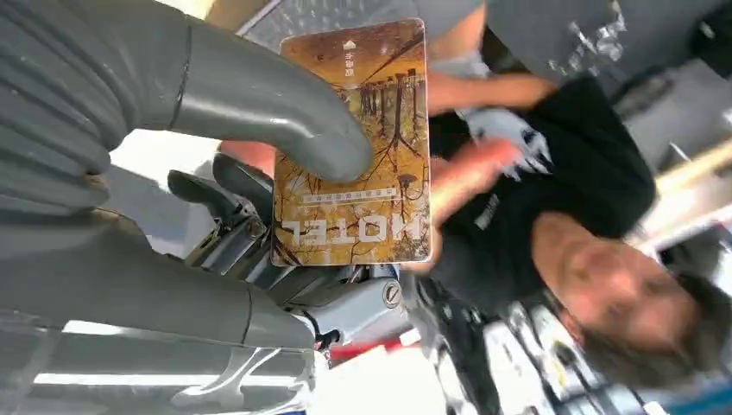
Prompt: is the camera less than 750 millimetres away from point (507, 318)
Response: no

